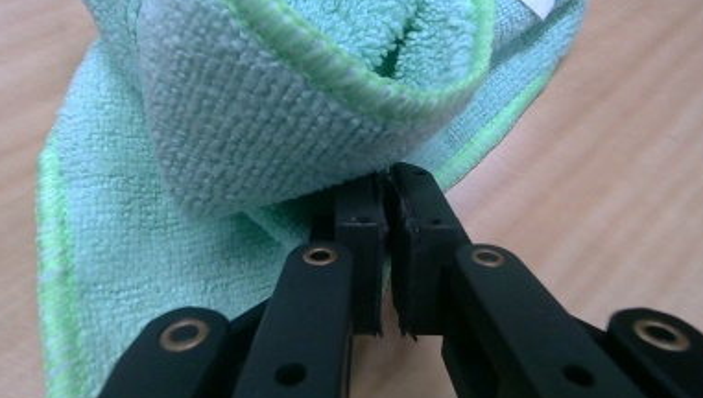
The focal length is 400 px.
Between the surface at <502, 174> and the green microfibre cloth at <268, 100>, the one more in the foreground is the green microfibre cloth at <268, 100>.
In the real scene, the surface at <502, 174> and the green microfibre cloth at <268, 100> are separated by 8.3 cm, point to point.
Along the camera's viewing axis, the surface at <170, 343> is 5.7 cm out.
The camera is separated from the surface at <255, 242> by 9.9 cm.
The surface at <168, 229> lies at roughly 9.8 cm from the camera.
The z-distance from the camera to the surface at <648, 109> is 13.9 cm.
